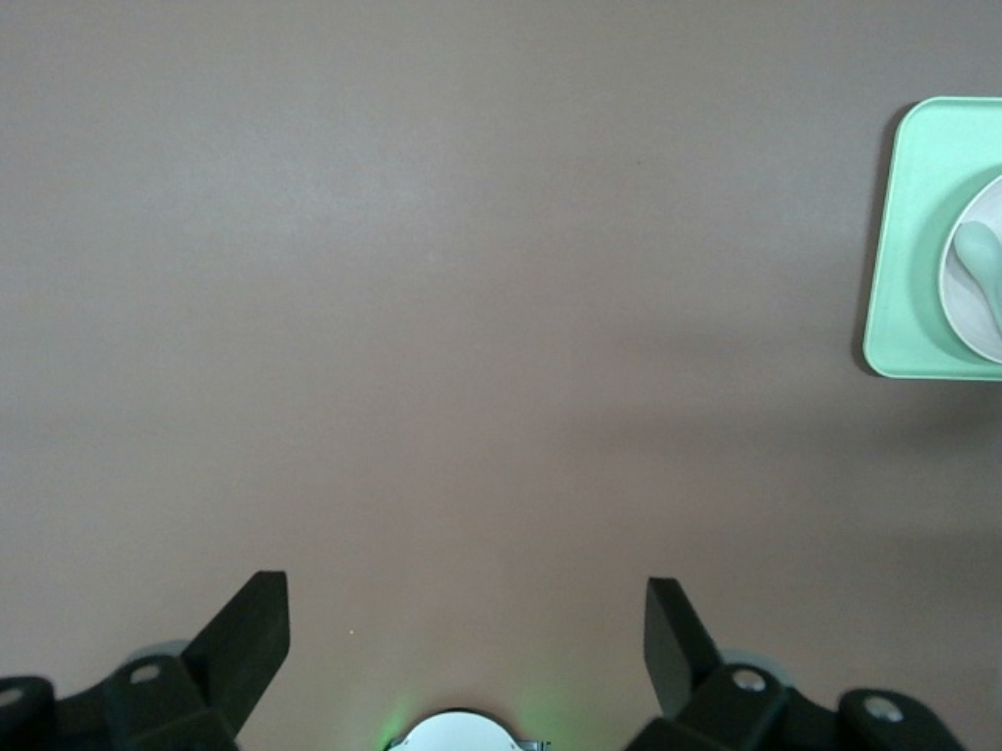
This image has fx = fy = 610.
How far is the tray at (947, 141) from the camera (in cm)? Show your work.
Physical size: about 26.8 cm
Edge pixels: (932, 99), (932, 377)
Size in the image = 377 - 99 = 278 px
Distance from the camera = focal length * physical size / size in the image = 610 * 26.8 / 278 = 58.8 cm
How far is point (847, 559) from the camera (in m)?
0.666
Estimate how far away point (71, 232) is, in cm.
61.1
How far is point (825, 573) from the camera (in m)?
0.669
